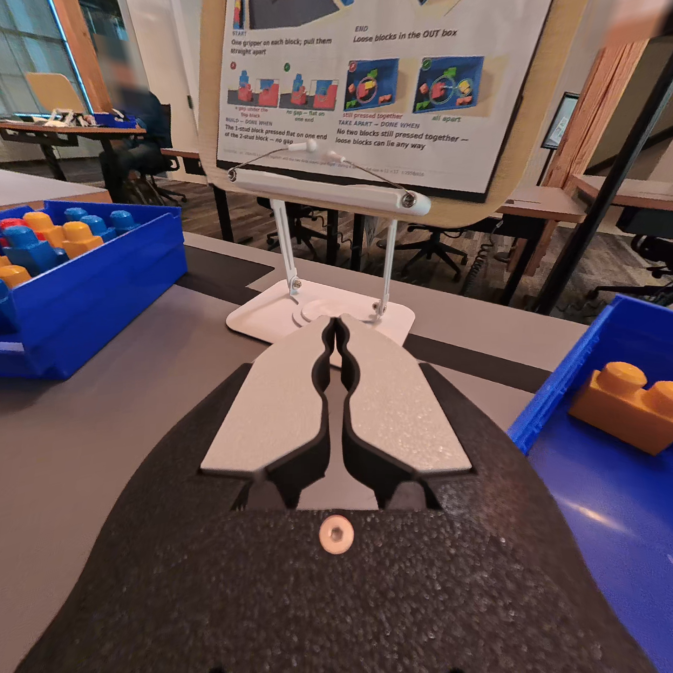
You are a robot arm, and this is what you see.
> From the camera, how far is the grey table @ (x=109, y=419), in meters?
approx. 0.248m
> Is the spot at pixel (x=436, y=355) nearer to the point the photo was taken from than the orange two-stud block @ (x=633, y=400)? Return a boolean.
false
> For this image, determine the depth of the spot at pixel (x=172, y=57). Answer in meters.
approx. 4.042m
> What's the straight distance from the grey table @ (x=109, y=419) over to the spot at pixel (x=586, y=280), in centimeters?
approx. 306.2cm
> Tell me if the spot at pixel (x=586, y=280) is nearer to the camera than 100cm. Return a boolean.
false
